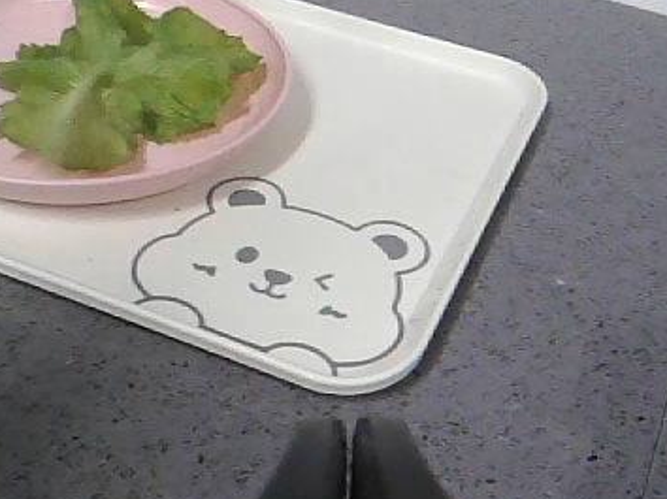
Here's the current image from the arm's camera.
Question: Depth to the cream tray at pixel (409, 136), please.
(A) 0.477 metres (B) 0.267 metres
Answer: A

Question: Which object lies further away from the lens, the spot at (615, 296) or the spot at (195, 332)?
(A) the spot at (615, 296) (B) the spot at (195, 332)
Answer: A

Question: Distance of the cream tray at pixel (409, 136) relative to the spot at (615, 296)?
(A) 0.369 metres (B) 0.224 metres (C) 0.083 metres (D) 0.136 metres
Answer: D

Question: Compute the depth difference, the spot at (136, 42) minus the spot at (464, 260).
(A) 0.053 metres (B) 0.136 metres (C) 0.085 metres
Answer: C

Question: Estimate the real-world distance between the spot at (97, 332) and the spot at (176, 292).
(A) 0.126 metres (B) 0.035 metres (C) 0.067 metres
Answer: B

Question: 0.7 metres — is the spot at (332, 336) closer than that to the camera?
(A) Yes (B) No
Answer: A

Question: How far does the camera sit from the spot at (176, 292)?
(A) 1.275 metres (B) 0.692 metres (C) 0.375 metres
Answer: C

